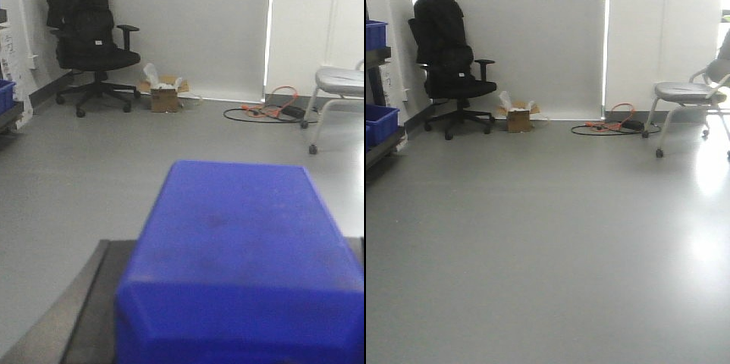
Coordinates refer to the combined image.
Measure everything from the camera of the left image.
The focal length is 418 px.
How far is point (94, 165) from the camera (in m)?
2.326
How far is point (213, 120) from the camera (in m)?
2.965
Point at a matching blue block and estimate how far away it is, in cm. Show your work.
Pixel: (239, 244)
Edge pixels: (128, 265), (361, 265)
Span in the image = 361 - 128 = 233 px
True span: about 4.2 cm
Depth = focal length * true span / span in the image = 418 * 4.2 / 233 = 7.5 cm
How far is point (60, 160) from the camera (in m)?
2.370
